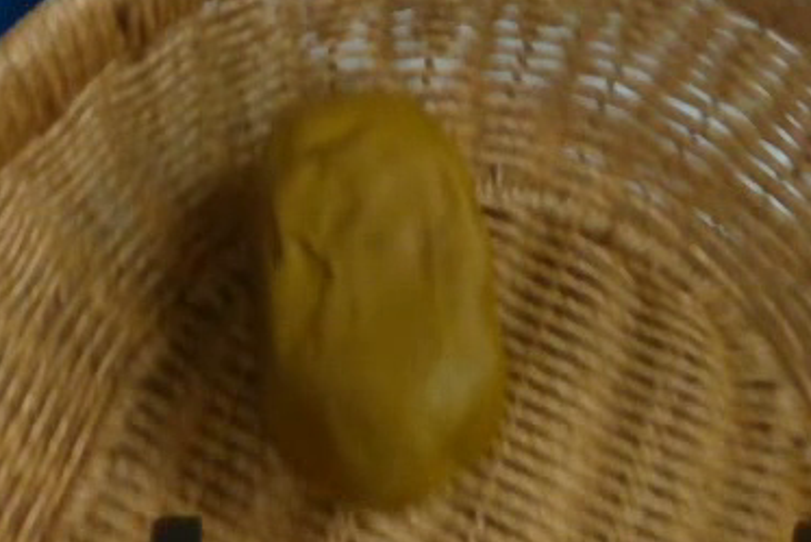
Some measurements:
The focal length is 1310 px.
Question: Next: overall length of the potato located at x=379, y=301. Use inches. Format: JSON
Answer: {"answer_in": 3.5}

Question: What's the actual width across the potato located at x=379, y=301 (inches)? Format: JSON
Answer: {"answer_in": 1.9}

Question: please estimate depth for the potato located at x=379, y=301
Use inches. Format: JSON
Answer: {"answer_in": 10.3}

